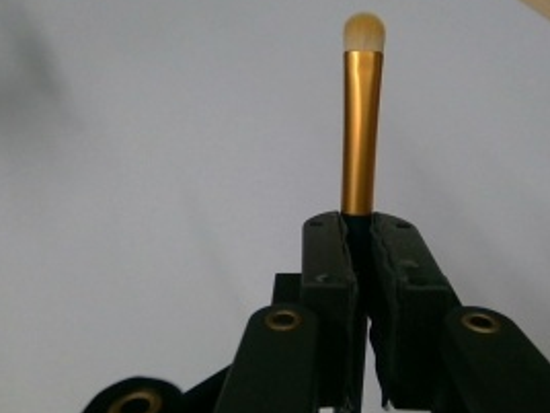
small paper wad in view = no
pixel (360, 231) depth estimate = 9.3 cm
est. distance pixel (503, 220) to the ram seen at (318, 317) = not visible
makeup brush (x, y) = (360, 114)
